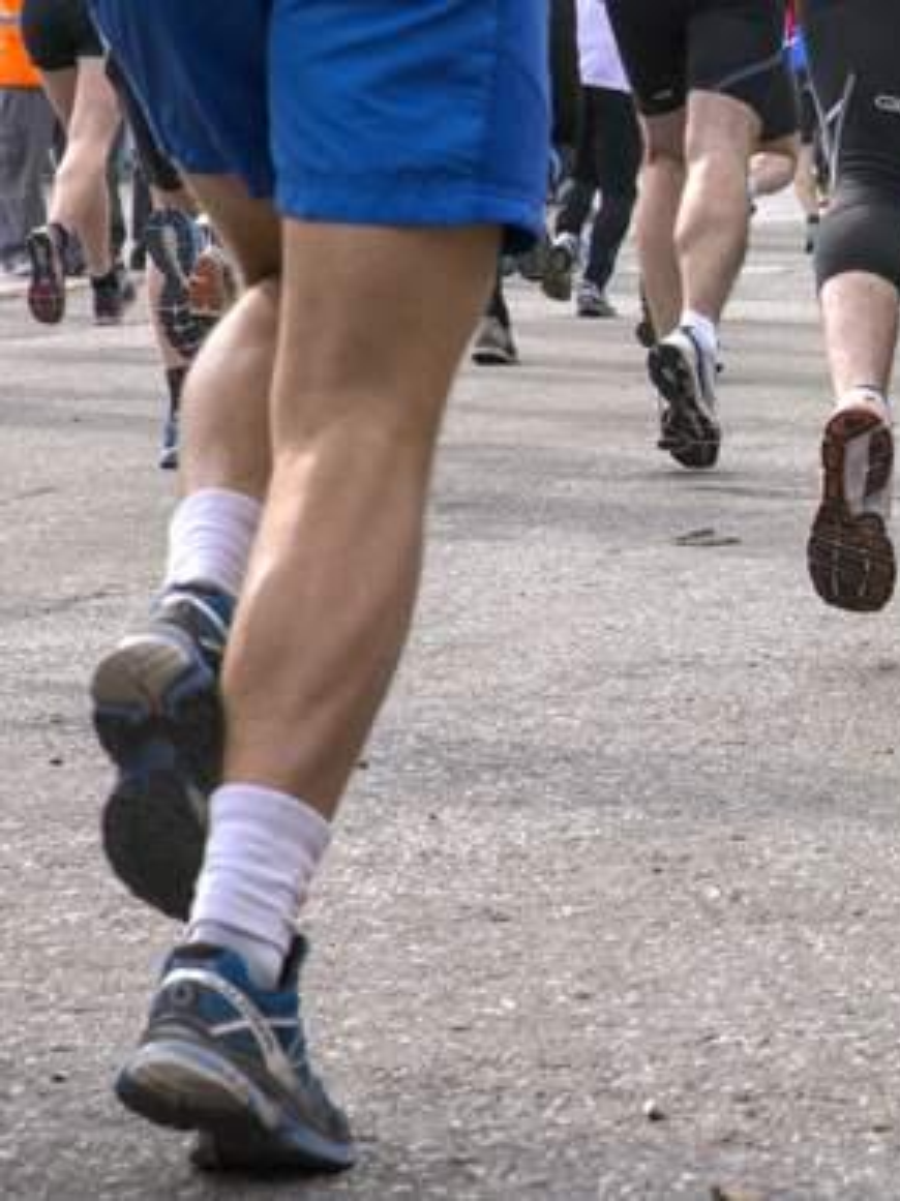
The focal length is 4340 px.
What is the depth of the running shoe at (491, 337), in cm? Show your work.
Edge pixels: (492, 316), (492, 366)
Actual span across the view ≈ 15.0 cm
Apparent span = 366 − 316 = 50 px
Depth = focal length × actual span / apparent span = 4340 × 15.0 / 50 = 1302.0 cm
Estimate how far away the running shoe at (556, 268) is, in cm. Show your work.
Edge pixels: (566, 235), (554, 301)
Actual span across the view ≈ 25.5 cm
Apparent span = √((566 − 554)² + (301 − 235)²) = 67 px
Depth = focal length × actual span / apparent span = 4340 × 25.5 / 67 = 1651.8 cm
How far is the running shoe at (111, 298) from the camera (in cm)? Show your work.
Edge pixels: (112, 265), (112, 324)
Actual span across the view ≈ 19.0 cm
Apparent span = 324 − 265 = 59 px
Depth = focal length × actual span / apparent span = 4340 × 19.0 / 59 = 1397.6 cm
